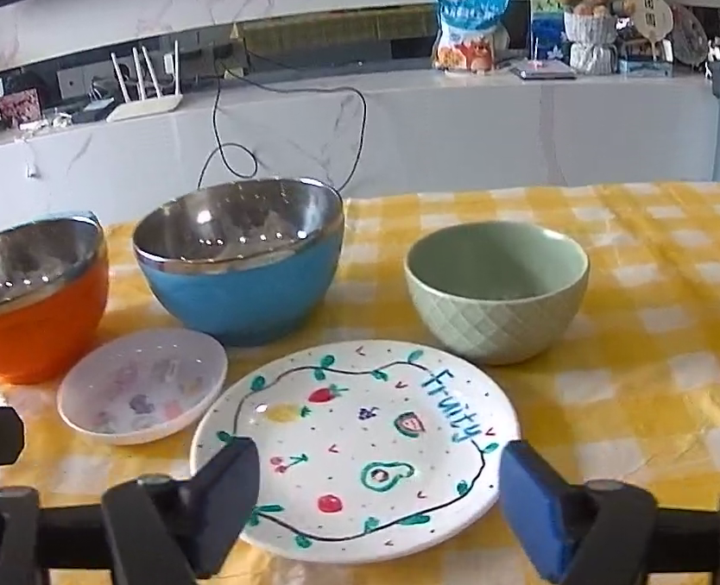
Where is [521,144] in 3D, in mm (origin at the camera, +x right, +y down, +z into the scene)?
(385, -357, 1498)

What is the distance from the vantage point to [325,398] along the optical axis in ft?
1.032

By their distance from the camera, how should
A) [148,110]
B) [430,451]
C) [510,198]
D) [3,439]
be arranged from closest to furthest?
1. [3,439]
2. [430,451]
3. [510,198]
4. [148,110]

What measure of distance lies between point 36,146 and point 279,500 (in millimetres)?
1581

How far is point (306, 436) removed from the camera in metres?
0.290

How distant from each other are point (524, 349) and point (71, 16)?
1.770 m

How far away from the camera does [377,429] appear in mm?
289

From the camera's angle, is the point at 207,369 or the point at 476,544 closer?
the point at 476,544

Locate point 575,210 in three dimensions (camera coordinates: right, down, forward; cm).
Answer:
(17.3, -6.6, 50.0)

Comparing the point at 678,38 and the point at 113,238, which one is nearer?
the point at 113,238

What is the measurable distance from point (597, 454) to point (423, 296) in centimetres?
11.0

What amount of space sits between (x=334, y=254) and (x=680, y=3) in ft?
5.479

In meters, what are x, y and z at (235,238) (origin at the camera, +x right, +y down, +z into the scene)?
(-0.078, -0.034, 0.398)

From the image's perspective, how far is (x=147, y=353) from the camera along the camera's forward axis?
0.360 metres

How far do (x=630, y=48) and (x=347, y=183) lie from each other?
817 mm

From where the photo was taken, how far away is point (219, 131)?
4.934 ft

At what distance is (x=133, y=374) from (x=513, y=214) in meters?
0.313

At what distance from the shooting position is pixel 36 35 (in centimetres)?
162.1

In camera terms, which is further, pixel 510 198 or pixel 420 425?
pixel 510 198

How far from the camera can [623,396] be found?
29.7 centimetres

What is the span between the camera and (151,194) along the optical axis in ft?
5.171

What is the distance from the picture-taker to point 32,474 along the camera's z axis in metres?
0.286

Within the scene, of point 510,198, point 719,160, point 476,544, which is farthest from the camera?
point 719,160
